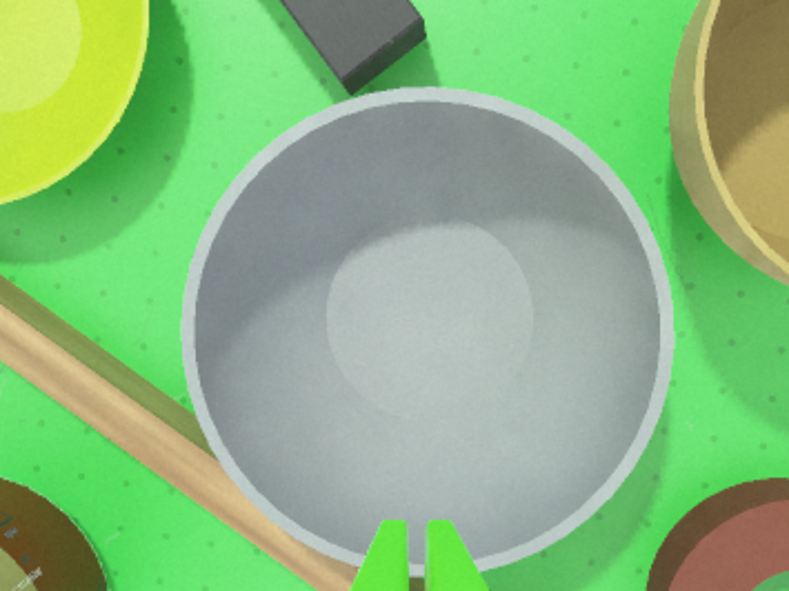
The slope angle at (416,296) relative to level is 0°.
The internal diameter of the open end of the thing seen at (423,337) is 95 mm.
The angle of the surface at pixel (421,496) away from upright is 32°.
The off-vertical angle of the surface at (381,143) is 27°.
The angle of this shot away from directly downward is 5°.
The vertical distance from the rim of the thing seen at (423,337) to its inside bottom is 43 mm.
